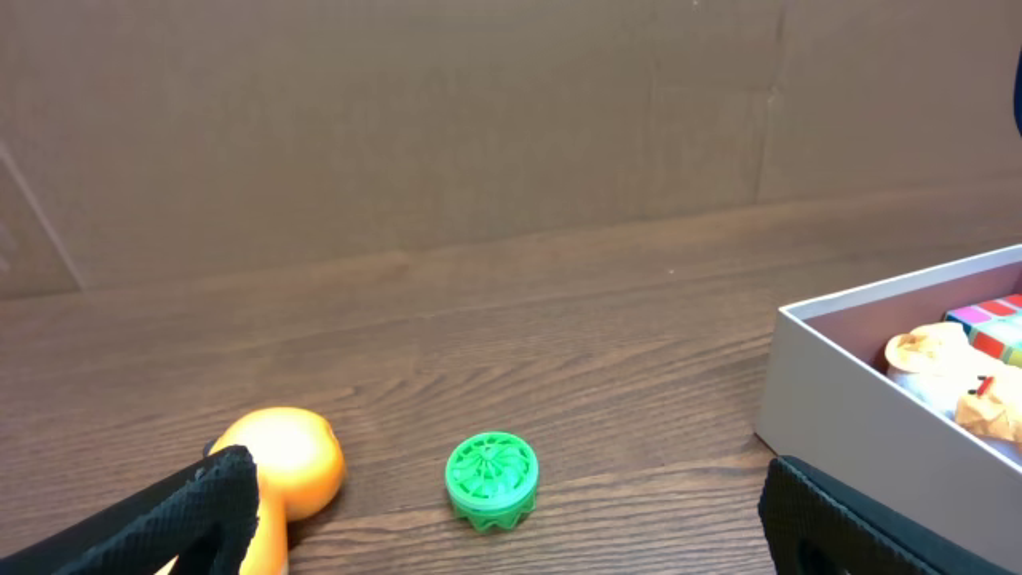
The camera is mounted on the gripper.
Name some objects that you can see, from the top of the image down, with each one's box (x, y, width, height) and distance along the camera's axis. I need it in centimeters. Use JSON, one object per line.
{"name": "white cardboard box", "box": [757, 244, 265, 328], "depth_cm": 25.4}
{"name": "yellow plastic toy", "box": [211, 407, 134, 168], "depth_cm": 26.7}
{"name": "green plastic object", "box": [446, 431, 92, 101], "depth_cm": 27.7}

